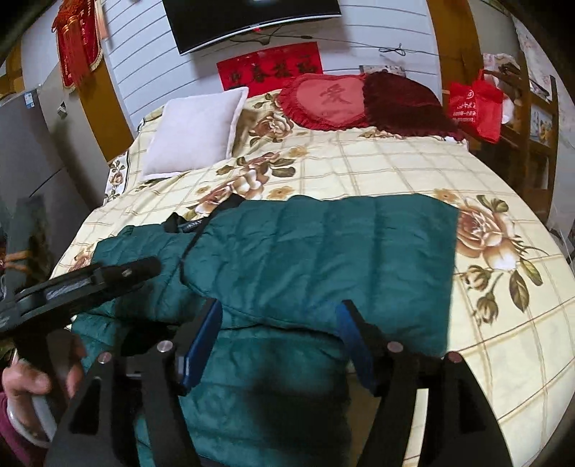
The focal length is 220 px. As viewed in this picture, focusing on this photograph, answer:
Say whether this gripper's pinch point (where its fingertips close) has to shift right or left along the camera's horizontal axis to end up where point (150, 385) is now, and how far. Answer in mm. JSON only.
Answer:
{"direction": "left", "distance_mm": 42}

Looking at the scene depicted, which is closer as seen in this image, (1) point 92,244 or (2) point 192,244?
(2) point 192,244

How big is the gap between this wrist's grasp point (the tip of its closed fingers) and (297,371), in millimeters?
78

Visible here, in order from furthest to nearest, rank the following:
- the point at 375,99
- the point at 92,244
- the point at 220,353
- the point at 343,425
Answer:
the point at 375,99 > the point at 92,244 > the point at 220,353 > the point at 343,425

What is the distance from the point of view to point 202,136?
68.0cm

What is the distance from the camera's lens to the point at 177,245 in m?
0.28

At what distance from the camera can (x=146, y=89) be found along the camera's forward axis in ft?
2.71

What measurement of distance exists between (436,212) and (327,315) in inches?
5.68

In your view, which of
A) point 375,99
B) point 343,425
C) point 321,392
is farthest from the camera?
point 375,99

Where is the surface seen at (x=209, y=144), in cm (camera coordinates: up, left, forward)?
(35.2, 23.8, 68.5)

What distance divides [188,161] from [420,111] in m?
0.98

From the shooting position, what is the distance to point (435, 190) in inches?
13.01

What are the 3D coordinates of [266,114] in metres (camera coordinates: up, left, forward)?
(0.571, 0.051, 0.840)

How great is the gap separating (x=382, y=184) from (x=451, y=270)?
28.7 centimetres

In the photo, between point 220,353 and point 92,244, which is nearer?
point 220,353

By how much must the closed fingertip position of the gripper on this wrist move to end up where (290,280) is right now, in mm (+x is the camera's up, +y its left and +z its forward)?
(8, -9, 49)

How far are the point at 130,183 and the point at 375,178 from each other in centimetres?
100.6

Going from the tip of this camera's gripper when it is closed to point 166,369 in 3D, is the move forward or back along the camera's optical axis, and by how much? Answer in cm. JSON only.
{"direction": "back", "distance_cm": 6.8}

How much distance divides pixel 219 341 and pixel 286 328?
0.07 meters

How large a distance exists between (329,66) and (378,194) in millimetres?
836

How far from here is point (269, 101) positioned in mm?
839

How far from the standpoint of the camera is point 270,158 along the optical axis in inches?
23.18

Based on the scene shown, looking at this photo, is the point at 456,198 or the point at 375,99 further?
the point at 375,99

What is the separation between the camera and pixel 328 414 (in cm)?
12.9

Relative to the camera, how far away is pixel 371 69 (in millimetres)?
714

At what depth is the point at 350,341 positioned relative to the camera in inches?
3.53

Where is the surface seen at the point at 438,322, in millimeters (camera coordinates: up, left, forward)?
(-48, -101, 106)
